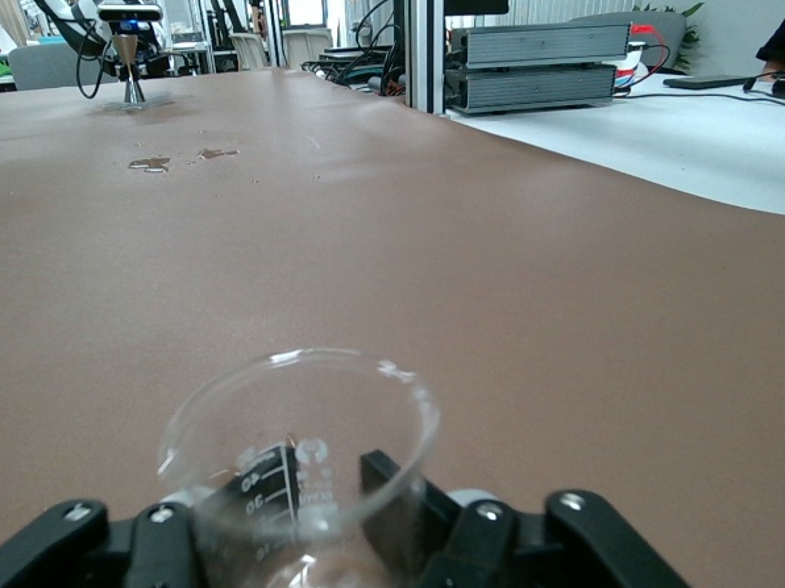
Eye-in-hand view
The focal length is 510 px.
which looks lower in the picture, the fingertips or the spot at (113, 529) The spot at (113, 529).
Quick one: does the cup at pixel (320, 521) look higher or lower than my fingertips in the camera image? Lower.
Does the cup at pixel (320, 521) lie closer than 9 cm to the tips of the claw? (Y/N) Y.
